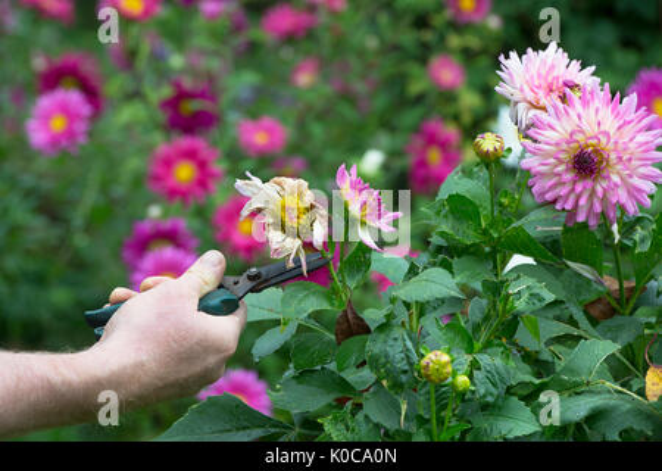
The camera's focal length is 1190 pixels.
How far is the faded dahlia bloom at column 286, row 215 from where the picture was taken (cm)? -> around 83.6cm
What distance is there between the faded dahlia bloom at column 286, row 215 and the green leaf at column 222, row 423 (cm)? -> around 17.4cm
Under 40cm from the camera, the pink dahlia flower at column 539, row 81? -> nope
